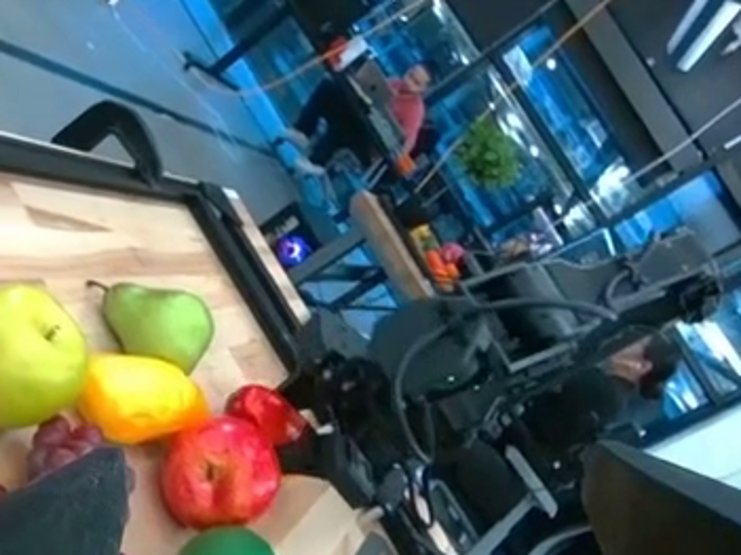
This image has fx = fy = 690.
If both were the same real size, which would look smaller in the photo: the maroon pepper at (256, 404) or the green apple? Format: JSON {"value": "the maroon pepper"}
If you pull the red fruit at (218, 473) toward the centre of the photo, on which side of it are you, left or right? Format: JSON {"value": "right"}
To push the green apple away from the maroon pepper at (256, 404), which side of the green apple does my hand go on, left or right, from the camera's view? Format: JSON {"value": "right"}
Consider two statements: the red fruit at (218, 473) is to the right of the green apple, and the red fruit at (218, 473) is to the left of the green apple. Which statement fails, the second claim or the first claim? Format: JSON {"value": "the second claim"}
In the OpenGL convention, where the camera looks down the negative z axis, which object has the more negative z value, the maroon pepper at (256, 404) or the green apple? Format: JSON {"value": "the maroon pepper"}
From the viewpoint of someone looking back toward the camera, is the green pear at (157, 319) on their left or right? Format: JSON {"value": "right"}
